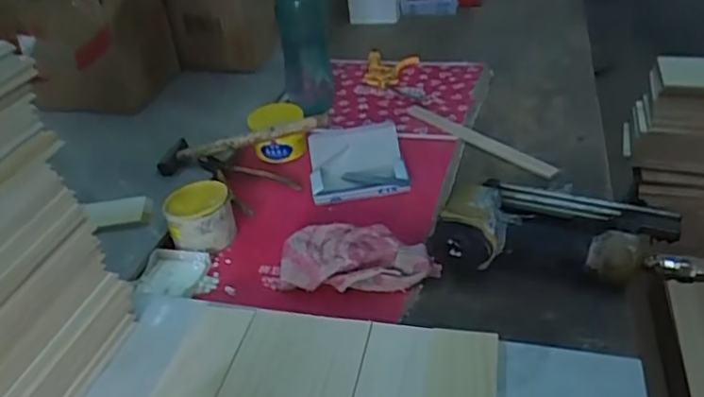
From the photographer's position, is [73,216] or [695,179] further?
[695,179]

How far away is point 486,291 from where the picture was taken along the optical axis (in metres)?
0.61

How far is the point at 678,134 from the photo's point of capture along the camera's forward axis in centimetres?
87.1

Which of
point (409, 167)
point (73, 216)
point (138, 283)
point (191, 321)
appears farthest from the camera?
point (409, 167)

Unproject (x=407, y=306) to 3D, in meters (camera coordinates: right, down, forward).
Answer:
(0.056, 0.109, 0.607)

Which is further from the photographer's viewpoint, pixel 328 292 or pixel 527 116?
pixel 527 116

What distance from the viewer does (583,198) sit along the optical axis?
0.69 metres

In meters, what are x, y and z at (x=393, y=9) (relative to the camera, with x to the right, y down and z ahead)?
(0.119, -0.533, 1.705)

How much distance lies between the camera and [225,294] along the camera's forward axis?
2.152 feet

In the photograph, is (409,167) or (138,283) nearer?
(138,283)

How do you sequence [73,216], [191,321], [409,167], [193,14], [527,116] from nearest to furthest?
[73,216]
[191,321]
[409,167]
[527,116]
[193,14]

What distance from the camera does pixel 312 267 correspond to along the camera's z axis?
641mm

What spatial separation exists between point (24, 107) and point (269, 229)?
13.49 inches

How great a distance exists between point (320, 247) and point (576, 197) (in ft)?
0.99

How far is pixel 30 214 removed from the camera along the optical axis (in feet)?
1.61

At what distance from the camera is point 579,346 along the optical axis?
541 millimetres

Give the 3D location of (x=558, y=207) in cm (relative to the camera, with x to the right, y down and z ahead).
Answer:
(23.5, 1.0, 68.5)

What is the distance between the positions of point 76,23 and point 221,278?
555 millimetres

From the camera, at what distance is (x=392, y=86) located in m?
1.09

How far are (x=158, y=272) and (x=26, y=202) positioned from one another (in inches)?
9.03

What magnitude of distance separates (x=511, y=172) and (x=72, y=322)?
0.56 metres

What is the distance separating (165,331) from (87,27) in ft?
2.02

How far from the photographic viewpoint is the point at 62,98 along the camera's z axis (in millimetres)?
1089
